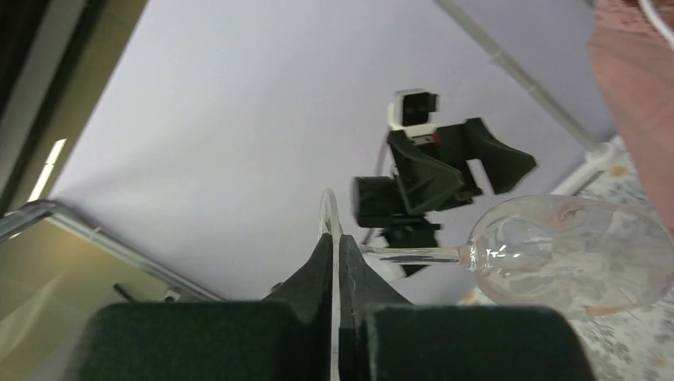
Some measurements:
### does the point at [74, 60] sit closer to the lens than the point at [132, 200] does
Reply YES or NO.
NO

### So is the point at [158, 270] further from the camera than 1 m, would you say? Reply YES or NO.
NO

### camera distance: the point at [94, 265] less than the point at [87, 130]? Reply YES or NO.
NO

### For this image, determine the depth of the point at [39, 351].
2.922 m

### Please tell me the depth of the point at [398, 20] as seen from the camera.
0.643 m

